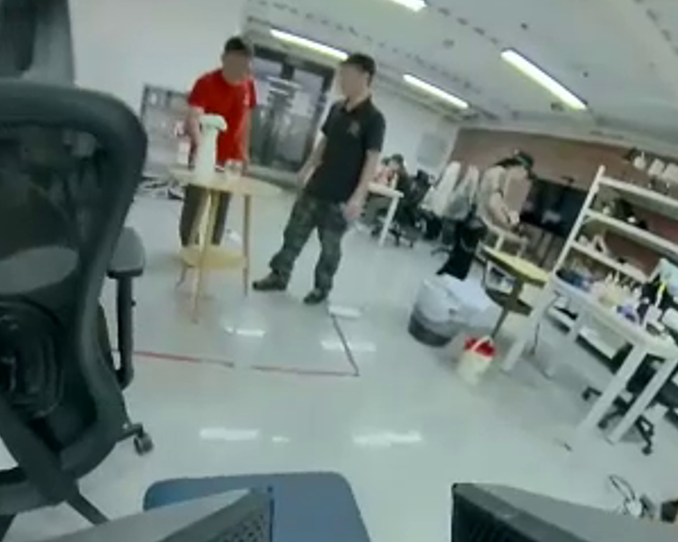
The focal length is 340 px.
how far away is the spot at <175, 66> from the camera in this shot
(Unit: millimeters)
4197 millimeters
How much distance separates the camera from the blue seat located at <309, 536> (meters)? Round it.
0.50 meters
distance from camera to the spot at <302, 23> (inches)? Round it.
198 inches
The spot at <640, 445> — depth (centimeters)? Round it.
180 centimeters
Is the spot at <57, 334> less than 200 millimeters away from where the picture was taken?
no
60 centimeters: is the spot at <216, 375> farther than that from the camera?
yes
